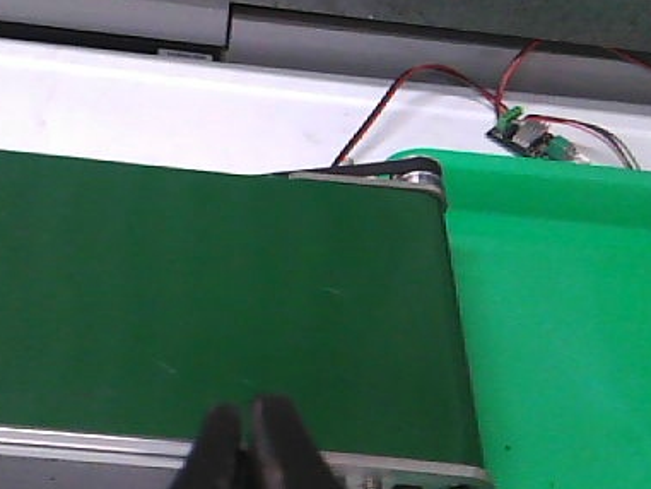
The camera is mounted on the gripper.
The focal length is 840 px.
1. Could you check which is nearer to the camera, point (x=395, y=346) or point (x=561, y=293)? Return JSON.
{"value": "point (x=395, y=346)"}
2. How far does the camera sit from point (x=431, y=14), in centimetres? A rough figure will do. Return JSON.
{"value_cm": 54}
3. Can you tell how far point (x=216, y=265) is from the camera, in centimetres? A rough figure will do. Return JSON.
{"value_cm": 37}
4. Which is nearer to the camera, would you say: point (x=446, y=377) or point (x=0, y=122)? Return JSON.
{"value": "point (x=446, y=377)"}
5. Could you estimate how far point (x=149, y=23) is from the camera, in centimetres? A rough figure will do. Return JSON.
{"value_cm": 56}
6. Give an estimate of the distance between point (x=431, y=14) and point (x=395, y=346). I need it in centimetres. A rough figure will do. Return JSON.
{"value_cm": 26}
